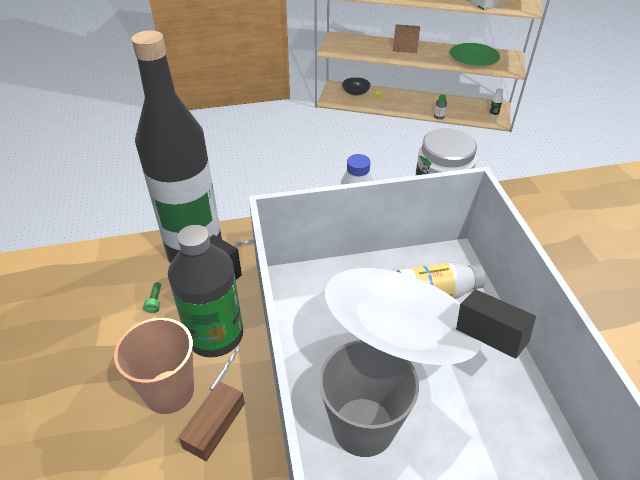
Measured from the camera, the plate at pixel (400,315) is fifty-eight centimetres away.
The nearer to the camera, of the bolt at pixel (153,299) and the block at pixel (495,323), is the block.
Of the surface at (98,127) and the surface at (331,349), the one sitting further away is the surface at (98,127).
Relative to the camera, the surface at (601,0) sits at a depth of three hundred thirty-four centimetres.
